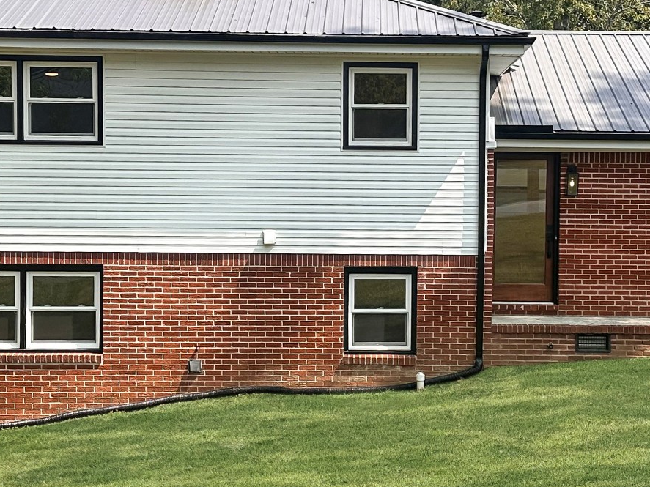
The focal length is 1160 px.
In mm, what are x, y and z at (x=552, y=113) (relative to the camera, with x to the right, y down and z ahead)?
(3044, -1739, 15331)

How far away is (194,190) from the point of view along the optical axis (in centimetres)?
1384

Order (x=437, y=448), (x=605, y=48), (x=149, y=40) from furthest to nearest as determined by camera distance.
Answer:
1. (x=605, y=48)
2. (x=149, y=40)
3. (x=437, y=448)

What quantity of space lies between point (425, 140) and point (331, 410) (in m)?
3.56

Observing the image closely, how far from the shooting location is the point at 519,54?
13343 millimetres

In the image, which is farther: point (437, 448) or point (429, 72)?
point (429, 72)

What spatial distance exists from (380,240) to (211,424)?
328cm

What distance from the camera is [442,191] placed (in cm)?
1373

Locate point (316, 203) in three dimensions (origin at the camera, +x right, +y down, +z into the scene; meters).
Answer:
(-0.09, -0.48, 13.77)

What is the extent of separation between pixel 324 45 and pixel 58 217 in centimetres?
371

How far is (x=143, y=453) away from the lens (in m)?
10.6

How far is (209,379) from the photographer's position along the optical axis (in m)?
13.9

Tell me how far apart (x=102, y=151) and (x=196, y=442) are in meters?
4.41

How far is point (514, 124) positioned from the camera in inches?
587

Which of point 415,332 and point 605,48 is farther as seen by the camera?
point 605,48

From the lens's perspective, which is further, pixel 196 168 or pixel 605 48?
pixel 605 48

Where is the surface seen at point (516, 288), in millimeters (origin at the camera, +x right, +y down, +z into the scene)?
(2588, 612, 15460)

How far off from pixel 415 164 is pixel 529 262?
2.69m

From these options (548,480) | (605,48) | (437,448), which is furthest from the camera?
(605,48)

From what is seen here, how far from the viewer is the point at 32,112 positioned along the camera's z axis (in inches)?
547

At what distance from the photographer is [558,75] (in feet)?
55.4

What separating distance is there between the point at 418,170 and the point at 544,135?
6.75 ft

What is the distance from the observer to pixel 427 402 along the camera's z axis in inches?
476
